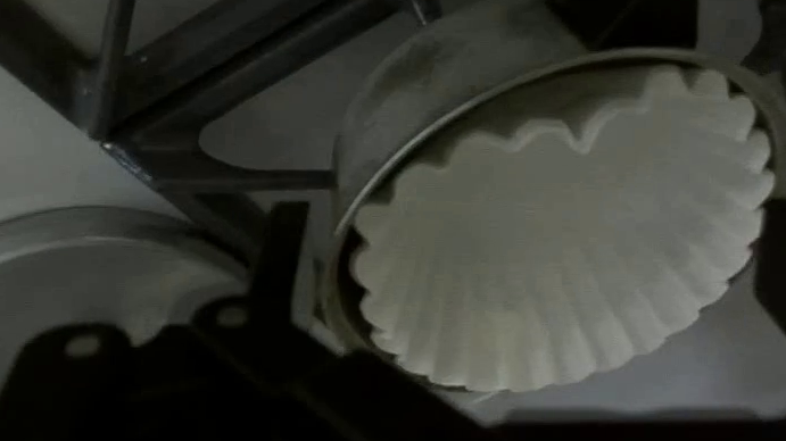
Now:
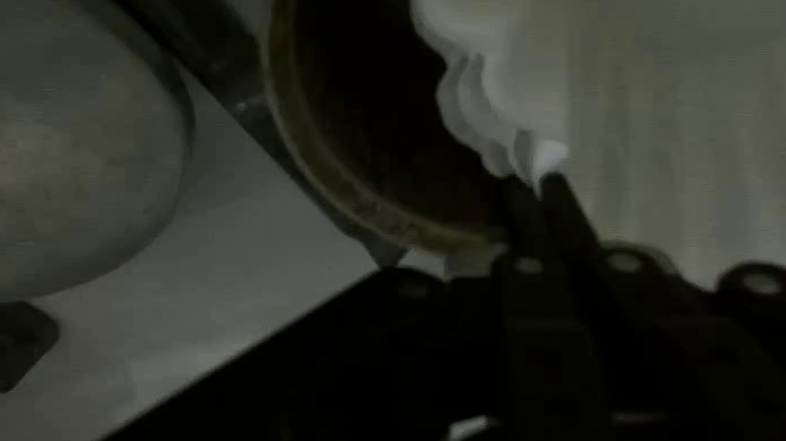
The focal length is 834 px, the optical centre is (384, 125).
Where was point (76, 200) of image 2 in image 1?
hidden
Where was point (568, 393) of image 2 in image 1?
on the gripper
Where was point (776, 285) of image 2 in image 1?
on the gripper
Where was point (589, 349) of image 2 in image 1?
on the gripper
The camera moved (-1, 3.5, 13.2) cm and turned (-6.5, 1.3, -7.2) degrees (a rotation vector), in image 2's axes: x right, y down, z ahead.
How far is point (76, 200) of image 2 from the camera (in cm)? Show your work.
Match in image 1: hidden, so can't triangulate
Depth ~ 26.1 cm
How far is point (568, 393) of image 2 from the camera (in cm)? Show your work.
Match in image 1: it moves with the camera, so can't triangulate
Depth ~ 9.1 cm
